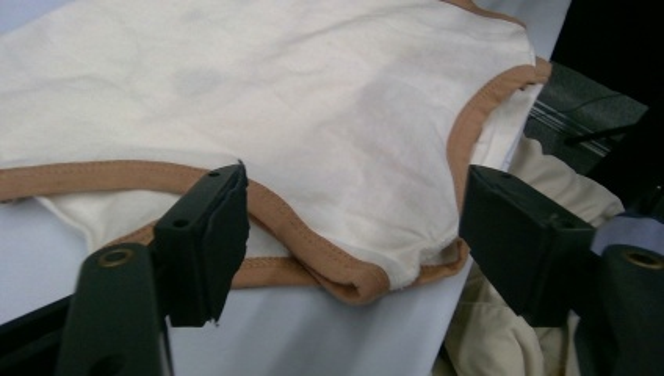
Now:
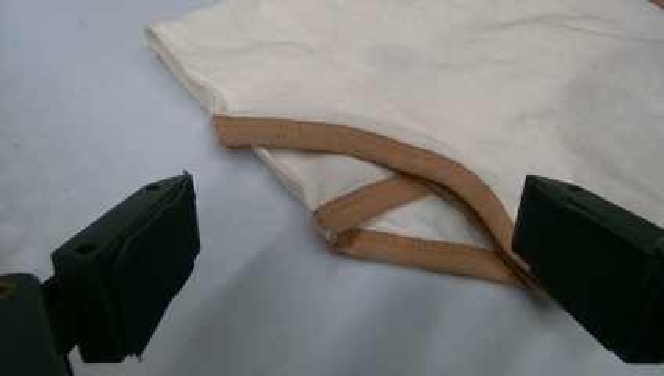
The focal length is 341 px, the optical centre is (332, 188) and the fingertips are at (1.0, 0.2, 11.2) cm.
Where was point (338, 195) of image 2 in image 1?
[123, 234]
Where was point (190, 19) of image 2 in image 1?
out of view
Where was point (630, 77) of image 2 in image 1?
[415, 75]
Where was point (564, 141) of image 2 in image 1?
[355, 142]
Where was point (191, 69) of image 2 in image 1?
out of view
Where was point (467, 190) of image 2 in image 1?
[255, 204]
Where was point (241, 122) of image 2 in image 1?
[12, 174]
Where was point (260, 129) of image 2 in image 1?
[37, 178]
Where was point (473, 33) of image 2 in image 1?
[280, 48]
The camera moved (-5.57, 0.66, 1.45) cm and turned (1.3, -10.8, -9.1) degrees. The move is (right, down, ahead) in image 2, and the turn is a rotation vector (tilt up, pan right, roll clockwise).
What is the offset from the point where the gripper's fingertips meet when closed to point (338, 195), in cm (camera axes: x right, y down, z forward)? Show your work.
In image 1: (123, 234)
Lens distortion: small
Corrected for the turn = (123, 234) rotated by (-1.3, 10.8, 9.1) degrees = (198, 211)
Parallax in x = 198 − 338 = -140 px
Pixels from centre = 198 − 332 = -134 px
Depth = (focal length × move right − pixels from centre × move ahead) ÷ parallax = (341 × (-5.57) − (-134) × 1.45) ÷ (-140) = (-1899.37 − (-194.3)) ÷ (-140) = -1705.07 ÷ (-140) = 12.2 cm
Right of the camera = (x − centre x) × depth ÷ focal length = (338 − 332) × 12.2 ÷ 341 = 0.2 cm
Down from the camera = (y − centre y) × depth ÷ focal length = (195 − 188) × 12.2 ÷ 341 = 0.3 cm
Offset = (right, down, depth) − fingertips = (0.2, 0.3, 12.2) − (1.0, 0.2, 11.2) = (-0.8, 0.1, 1.0) cm
Would the fingertips close on that exact spot? maybe
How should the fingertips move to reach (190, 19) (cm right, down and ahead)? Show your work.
In image 1: out of view, so can't triangulate
Depth by eye ≈ 15.5 cm
Right of the camera = (x − centre x) × depth ÷ focal length = (190 − 332) × 15.5 ÷ 341 = -6.5 cm
Down from the camera = (y − centre y) × depth ÷ focal length = (19 − 188) × 15.5 ÷ 341 = -7.7 cm
Offset = (right, down, depth) − fingertips = (-6.5, -7.7, 15.5) − (1.0, 0.2, 11.2) = (-7.5, -7.9, 4.3) cm
Would the fingertips close on that exact spot? no
